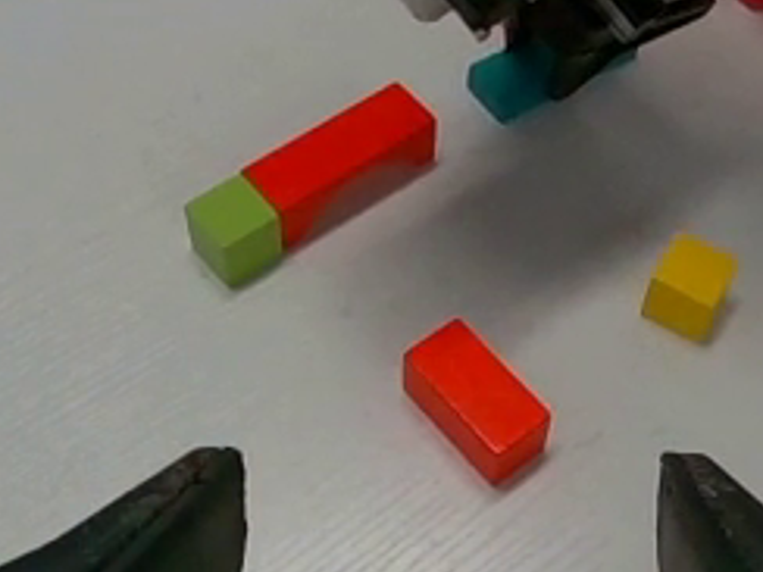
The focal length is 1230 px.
<question>Which side of the red bar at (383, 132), right or left, should a spoon go if it must sit between the red bar and the lime green cube at (232, 220) in the picture?</question>
<answer>left</answer>
<question>Going left to right through the image, is the lime green cube at (232, 220) the first of the red bar and the lime green cube at (232, 220) you would count?</question>
<answer>yes</answer>
